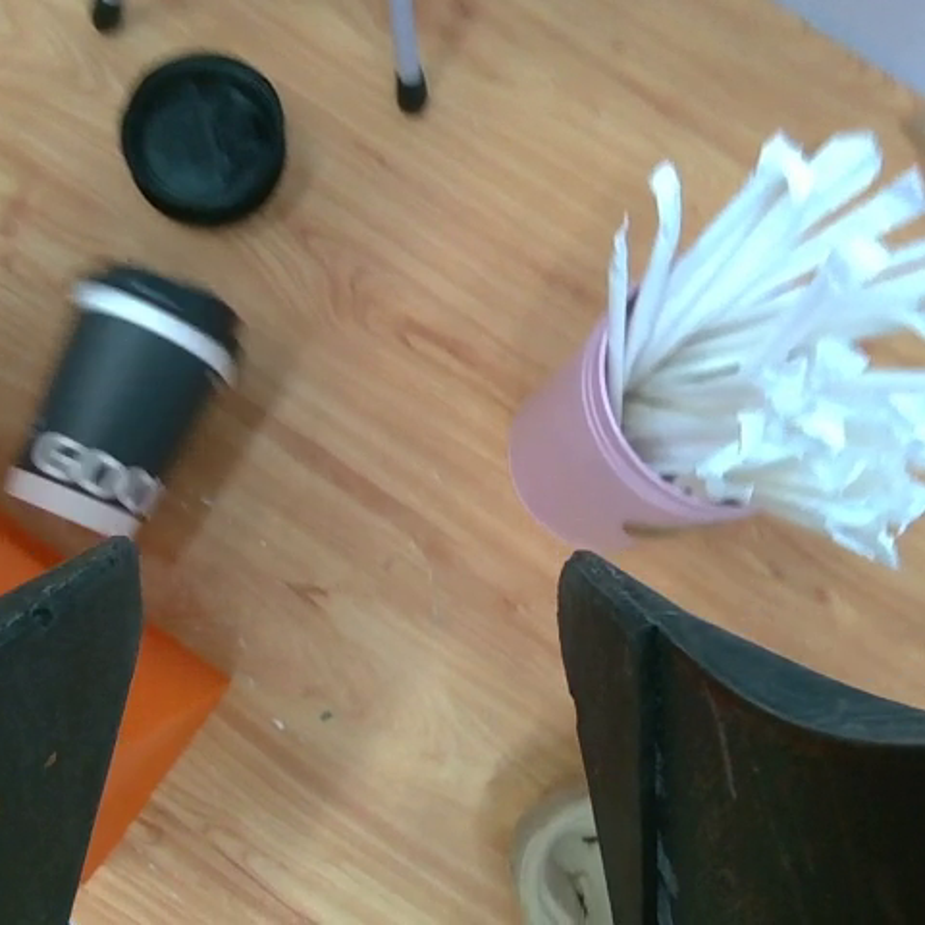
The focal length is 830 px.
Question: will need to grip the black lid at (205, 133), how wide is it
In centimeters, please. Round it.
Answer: Approximately 9 centimeters.

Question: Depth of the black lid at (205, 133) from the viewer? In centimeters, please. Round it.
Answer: Roughly 47 centimeters from the viewpoint.

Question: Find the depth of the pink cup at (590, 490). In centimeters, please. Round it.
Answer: 37 centimeters from the camera.

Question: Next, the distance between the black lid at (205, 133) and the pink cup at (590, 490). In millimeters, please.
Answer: About 295 millimeters, straight-line.

